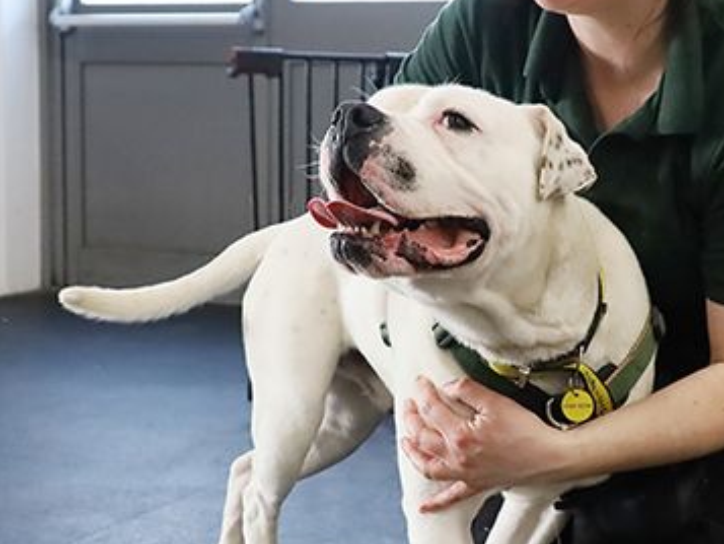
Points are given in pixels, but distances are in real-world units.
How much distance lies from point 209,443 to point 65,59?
241 cm

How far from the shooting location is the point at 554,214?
1.20 m

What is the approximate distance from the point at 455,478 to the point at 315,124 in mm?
2977

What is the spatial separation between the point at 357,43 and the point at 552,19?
276cm

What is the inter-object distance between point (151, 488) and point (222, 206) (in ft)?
7.15

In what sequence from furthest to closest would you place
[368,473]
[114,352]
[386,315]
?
1. [114,352]
2. [368,473]
3. [386,315]

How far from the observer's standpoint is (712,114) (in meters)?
1.38

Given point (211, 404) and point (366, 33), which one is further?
point (366, 33)

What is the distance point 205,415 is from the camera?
9.62ft

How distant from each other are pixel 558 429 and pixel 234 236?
10.7ft

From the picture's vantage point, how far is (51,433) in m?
2.76

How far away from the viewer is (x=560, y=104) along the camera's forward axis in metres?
1.48

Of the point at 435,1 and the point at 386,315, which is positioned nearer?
the point at 386,315

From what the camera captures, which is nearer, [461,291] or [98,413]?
[461,291]

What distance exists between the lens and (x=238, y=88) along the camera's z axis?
172 inches

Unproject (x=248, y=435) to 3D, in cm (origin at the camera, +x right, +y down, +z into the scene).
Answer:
(-23, 34, 276)

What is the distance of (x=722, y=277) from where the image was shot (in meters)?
1.36

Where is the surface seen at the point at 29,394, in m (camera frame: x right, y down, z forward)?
(-0.77, 0.28, 3.12)

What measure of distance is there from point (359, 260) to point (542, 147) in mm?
218

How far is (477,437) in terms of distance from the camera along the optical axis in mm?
1200

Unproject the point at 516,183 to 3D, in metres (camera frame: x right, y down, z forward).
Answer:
(0.14, -0.08, 1.14)

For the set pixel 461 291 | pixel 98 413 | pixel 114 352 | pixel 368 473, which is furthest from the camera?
pixel 114 352

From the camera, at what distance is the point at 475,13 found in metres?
1.57
